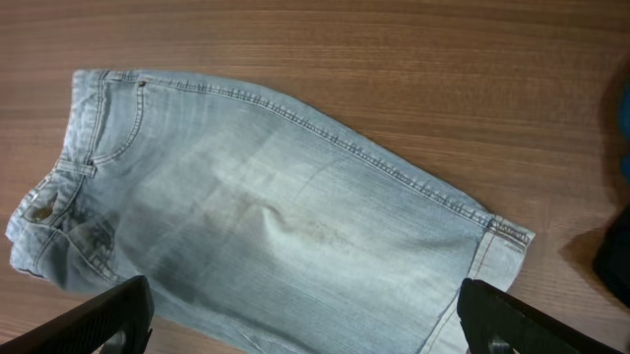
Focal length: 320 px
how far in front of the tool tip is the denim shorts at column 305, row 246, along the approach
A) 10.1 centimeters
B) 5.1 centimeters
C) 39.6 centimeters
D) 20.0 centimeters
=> D
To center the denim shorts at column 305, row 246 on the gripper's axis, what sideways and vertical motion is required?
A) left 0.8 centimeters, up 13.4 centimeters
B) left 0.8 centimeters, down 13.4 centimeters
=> B
